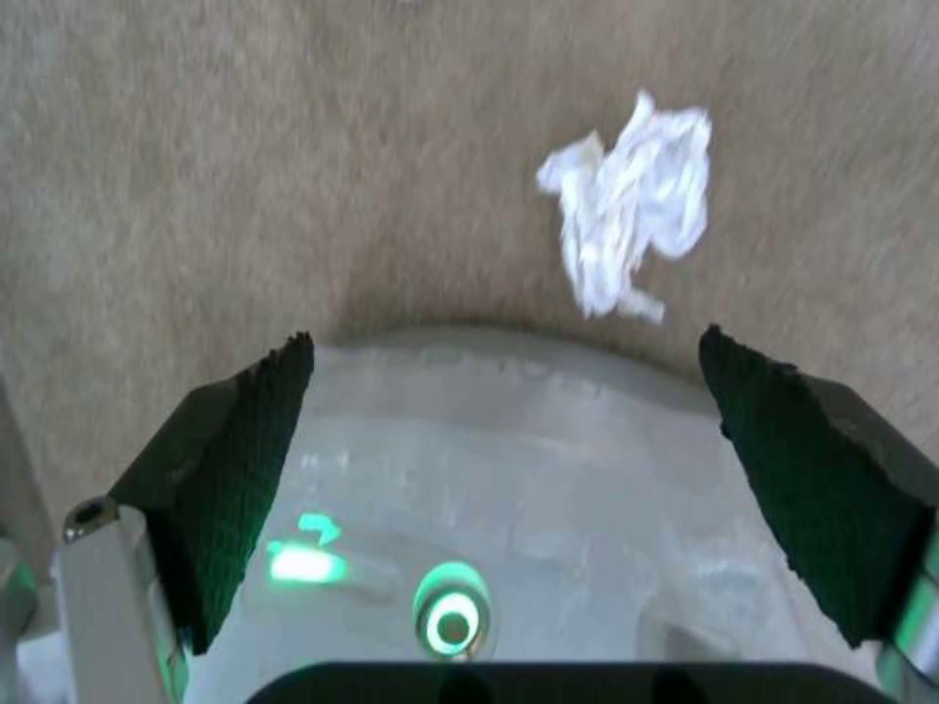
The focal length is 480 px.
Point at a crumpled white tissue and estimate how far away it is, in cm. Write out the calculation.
Pixel: (631, 199)
Edge pixels: (557, 202), (708, 210)
Size in pixels = sqrt((708 - 557)^2 + (210 - 202)^2) = 151 px
True size ≈ 8.2 cm
Depth = focal length * true size / size in pixels = 480 * 8.2 / 151 = 26.1 cm
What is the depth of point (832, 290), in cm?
26.2
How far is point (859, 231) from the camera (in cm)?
24.9
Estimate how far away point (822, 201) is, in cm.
24.9
